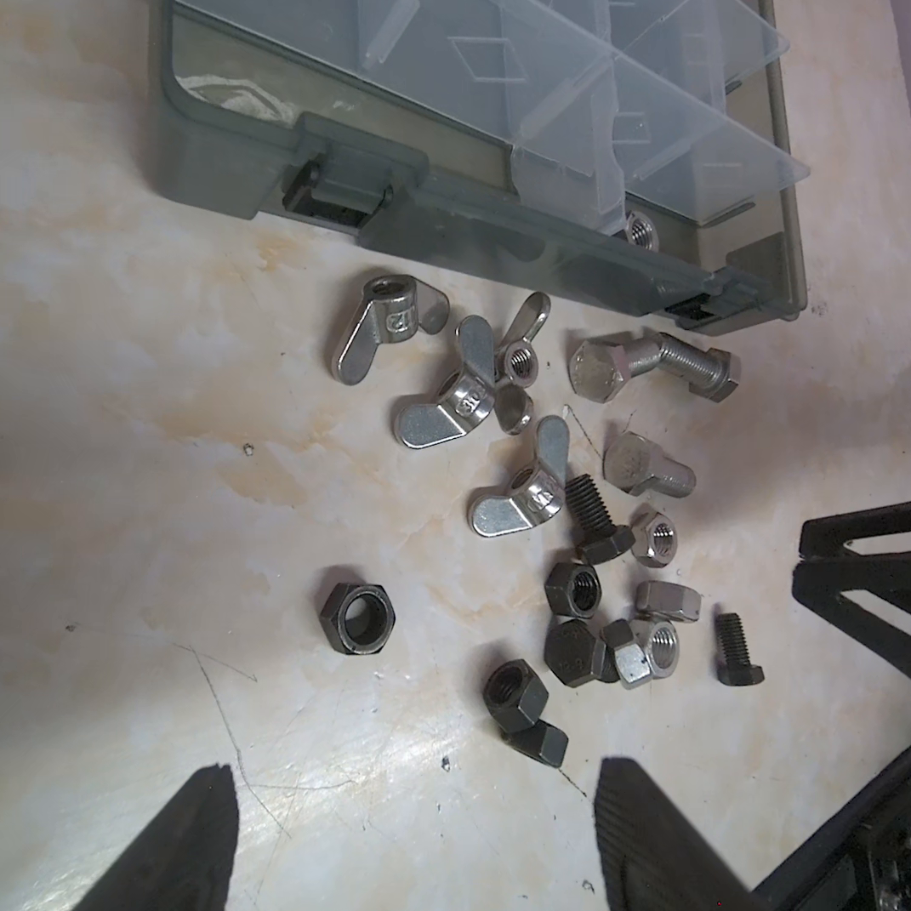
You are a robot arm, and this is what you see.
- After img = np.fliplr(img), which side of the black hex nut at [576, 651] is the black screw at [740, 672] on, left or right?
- left
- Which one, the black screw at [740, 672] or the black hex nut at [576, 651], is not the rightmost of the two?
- the black hex nut
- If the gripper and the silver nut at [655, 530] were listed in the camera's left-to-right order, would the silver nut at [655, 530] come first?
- no
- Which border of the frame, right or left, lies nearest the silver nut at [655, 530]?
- right
